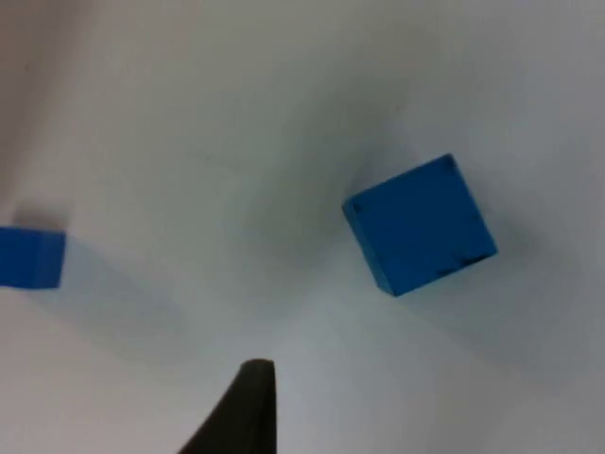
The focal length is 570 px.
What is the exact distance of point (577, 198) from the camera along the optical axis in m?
0.302

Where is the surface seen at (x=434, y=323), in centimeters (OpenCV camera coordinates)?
(6.8, 4.2, 29.7)

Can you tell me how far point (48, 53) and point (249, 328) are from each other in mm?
177

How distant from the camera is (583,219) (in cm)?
30.1

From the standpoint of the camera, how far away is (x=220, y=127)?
0.301 m

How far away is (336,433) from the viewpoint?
0.964 feet

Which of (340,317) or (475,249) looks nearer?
(475,249)

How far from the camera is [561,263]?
0.984ft

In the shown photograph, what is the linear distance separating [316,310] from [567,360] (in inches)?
5.15

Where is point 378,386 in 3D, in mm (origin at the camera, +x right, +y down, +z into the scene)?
(39, 73, 295)

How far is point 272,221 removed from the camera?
11.76 inches

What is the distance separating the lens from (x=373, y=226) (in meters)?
0.248

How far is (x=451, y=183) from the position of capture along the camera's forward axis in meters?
0.250

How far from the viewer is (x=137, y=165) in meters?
0.299

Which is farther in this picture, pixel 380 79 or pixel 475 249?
pixel 380 79

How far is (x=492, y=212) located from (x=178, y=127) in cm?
16.9

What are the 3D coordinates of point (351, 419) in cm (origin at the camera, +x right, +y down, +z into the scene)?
(2.5, 9.0, 29.4)

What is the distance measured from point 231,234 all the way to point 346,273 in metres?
0.063

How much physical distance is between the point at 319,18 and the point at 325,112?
0.050m

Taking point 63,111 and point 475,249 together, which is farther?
point 63,111

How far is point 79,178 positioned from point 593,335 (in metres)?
0.276
